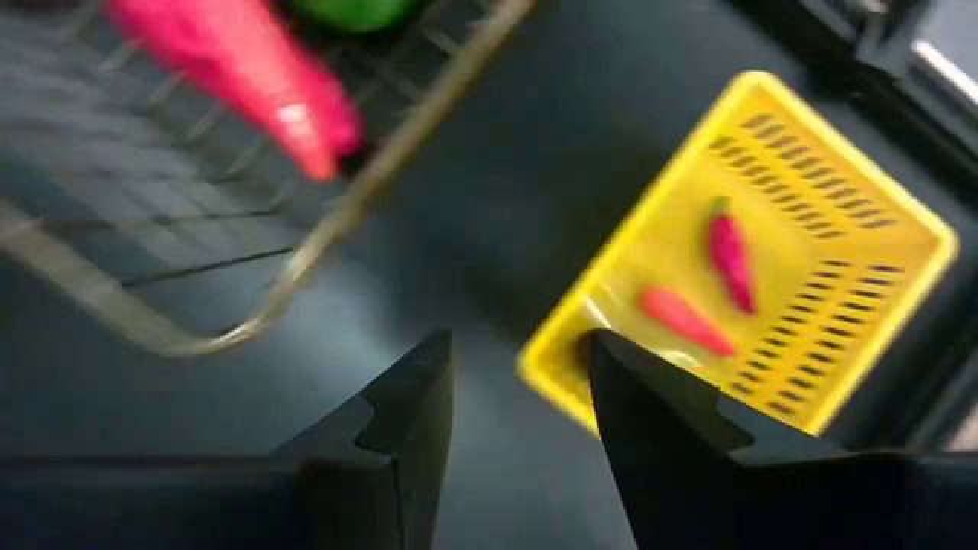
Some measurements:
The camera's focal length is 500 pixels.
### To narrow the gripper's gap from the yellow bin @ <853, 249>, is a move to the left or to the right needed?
right

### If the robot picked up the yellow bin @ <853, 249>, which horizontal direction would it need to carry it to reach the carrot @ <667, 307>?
left

